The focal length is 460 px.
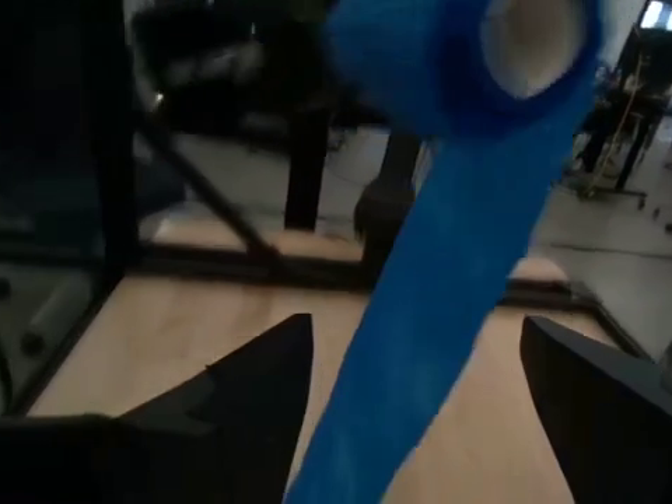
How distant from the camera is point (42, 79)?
59.94 inches

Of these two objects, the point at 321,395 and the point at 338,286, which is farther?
the point at 338,286

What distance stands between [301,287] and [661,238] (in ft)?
12.77

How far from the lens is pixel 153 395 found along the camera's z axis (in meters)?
0.47

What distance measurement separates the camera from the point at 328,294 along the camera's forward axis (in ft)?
2.21

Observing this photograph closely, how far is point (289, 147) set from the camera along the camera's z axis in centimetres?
100.4

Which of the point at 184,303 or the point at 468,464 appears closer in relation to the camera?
the point at 468,464

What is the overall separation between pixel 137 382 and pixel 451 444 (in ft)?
1.08

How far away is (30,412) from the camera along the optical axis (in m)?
0.44

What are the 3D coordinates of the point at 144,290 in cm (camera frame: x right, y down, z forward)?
(-25.4, 5.2, 62.8)

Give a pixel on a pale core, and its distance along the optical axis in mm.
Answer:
(536, 28), 88 mm

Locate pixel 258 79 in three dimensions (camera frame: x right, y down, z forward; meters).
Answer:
(-0.040, -0.090, 0.240)

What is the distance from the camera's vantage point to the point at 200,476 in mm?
56

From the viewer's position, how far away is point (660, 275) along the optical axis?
2.85 meters

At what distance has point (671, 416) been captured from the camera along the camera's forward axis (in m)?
0.06

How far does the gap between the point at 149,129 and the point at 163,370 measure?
28.5 cm

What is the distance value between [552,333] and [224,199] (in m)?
0.57

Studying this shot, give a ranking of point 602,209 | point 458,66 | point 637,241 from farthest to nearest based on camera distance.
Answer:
point 602,209
point 637,241
point 458,66

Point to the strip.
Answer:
(434, 308)
